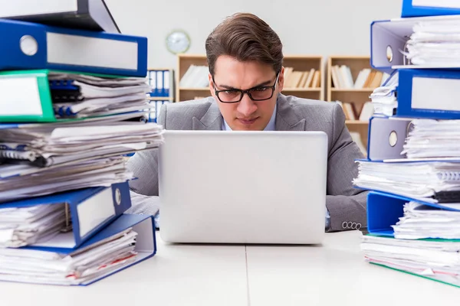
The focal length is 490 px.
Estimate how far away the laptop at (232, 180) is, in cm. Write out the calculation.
Opposite edges: (158, 187), (326, 188)
Physical size ≈ 33.9 cm
Size in the image = √((326 − 158)² + (188 − 187)²) = 168 px
Distance = focal length × physical size ÷ size in the image = 490 × 33.9 ÷ 168 = 98.9 cm
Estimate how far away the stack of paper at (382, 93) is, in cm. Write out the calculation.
Opposite edges: (392, 72), (390, 116)
Physical size ≈ 7.8 cm
Size in the image = √((392 − 390)² + (116 − 72)²) = 44 px
Distance = focal length × physical size ÷ size in the image = 490 × 7.8 ÷ 44 = 86.9 cm
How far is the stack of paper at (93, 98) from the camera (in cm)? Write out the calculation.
Opposite edges: (50, 90), (149, 90)
Physical size ≈ 17.2 cm
Size in the image = 149 − 50 = 99 px
Distance = focal length × physical size ÷ size in the image = 490 × 17.2 ÷ 99 = 85.1 cm
